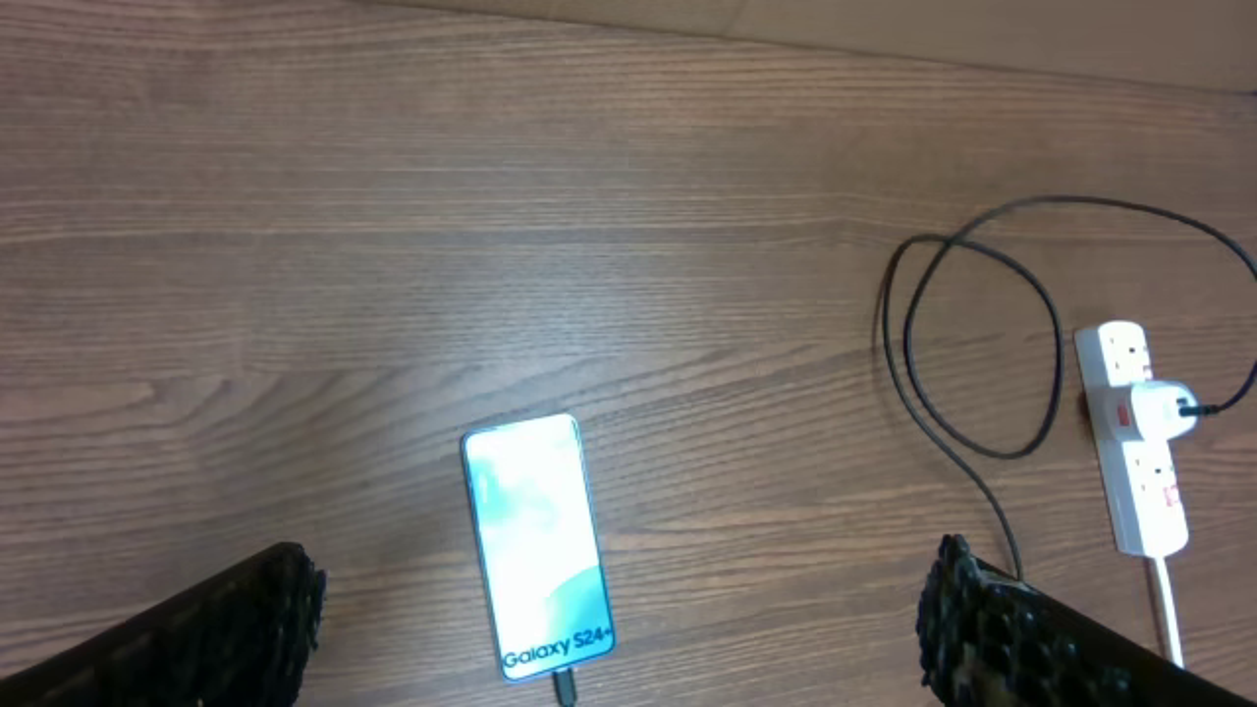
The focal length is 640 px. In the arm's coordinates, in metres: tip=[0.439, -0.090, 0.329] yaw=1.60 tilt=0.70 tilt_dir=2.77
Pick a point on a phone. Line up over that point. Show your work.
Phone: pixel (521, 458)
Spot straight below the gripper: (462, 491)
Error right in the image ≈ 0.036 m
Error up in the image ≈ 0.022 m
Image right, in the arm's axes = (cos(yaw), sin(yaw)) = (cos(1.60), sin(1.60)) = (-0.029, 1.000)
Image up, in the arm's axes = (-sin(yaw), cos(yaw)) = (-1.000, -0.029)
Move = error right * image right + error up * image up = 0.036 * (-0.029, 1.000) + 0.022 * (-1.000, -0.029) = (-0.023, 0.035) m
Goal = tip + move = (0.439, -0.090) + (-0.023, 0.035) = (0.416, -0.055) m
Length of the move = sqrt((-0.023)^2 + 0.035^2) = 0.042 m
Already lined up (within 0.02 m)? 0.042 >= 0.02, so no
